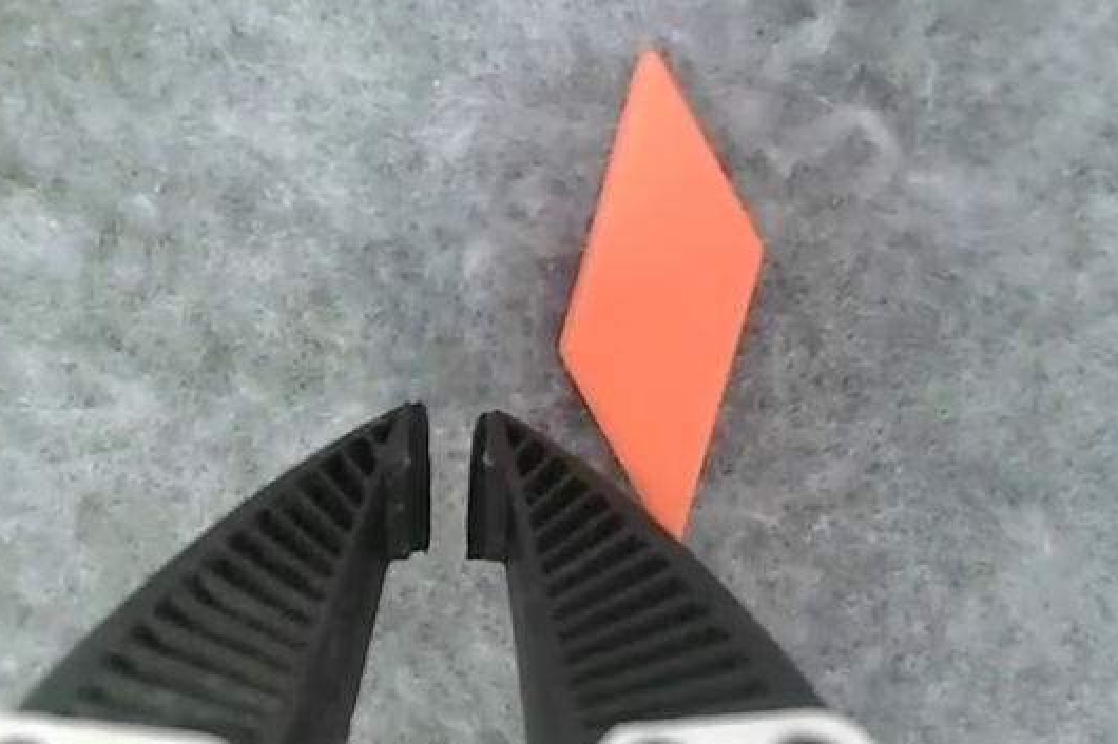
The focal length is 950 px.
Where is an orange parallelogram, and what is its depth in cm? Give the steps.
Position in the image: (659, 300)
Opposite edges: (579, 270), (747, 317)
Size in the image = sqrt((747 - 579)**2 + (317 - 270)**2) = 174 px
Actual size ~ 2.6 cm
Depth = focal length * actual size / size in the image = 950 * 2.6 / 174 = 14.2 cm
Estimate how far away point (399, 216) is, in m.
0.15
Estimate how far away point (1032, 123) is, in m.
0.16
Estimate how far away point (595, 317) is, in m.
0.14
